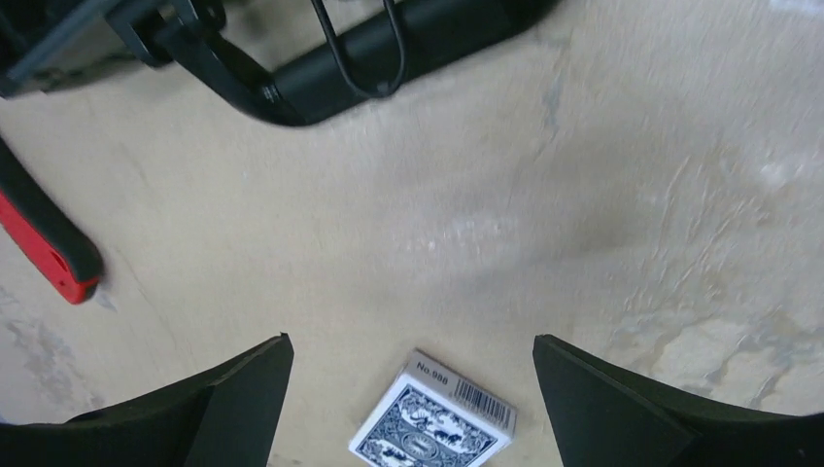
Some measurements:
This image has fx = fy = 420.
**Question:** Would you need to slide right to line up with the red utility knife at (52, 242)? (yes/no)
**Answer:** no

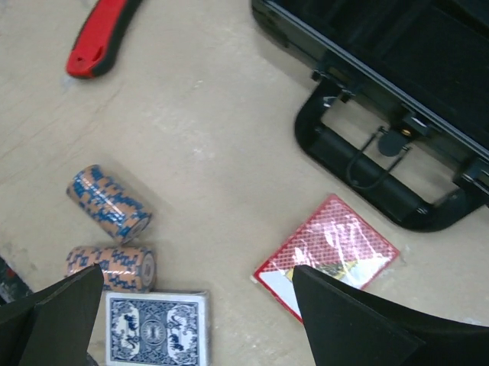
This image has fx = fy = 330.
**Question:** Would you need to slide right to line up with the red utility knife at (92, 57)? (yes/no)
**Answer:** no

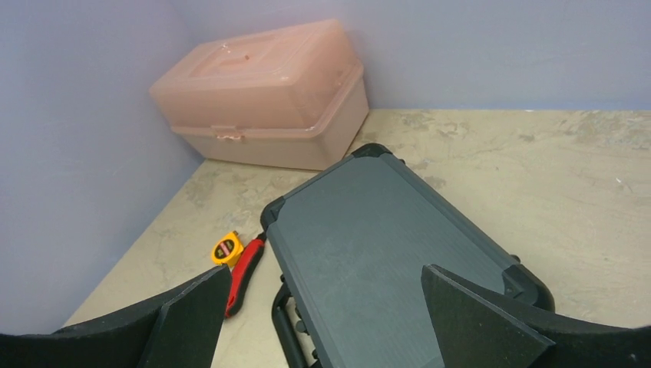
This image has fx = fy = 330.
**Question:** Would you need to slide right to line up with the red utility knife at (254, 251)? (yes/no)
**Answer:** no

